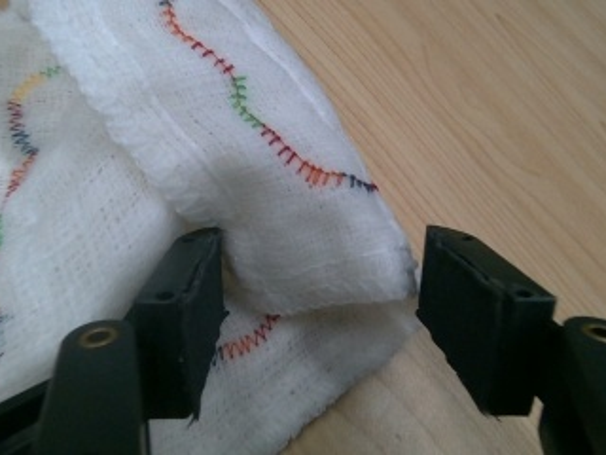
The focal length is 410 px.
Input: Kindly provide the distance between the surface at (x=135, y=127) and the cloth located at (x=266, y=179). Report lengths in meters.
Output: 0.03
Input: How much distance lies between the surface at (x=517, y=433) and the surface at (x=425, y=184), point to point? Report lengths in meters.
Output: 0.08
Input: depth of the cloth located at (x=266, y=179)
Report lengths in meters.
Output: 0.09
